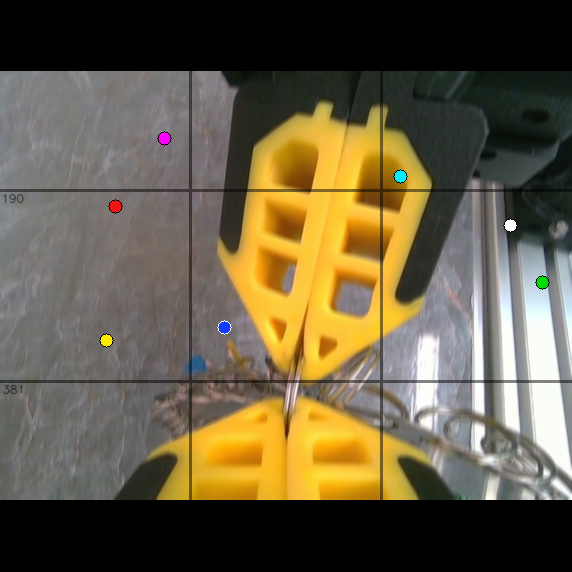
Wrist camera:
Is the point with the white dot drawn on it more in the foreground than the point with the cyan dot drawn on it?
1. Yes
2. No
2.
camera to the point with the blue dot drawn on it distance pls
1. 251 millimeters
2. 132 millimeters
1.
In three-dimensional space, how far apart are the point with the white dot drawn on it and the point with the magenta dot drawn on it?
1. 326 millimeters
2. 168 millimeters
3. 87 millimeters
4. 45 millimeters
1.
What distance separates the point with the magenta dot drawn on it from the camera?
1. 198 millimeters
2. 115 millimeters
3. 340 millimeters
3.
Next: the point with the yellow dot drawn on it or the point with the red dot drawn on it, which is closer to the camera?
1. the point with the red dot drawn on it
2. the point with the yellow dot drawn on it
2.
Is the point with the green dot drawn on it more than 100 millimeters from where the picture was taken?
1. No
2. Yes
2.
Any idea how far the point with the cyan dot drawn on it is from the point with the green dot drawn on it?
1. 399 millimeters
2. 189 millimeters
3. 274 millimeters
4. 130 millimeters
3.
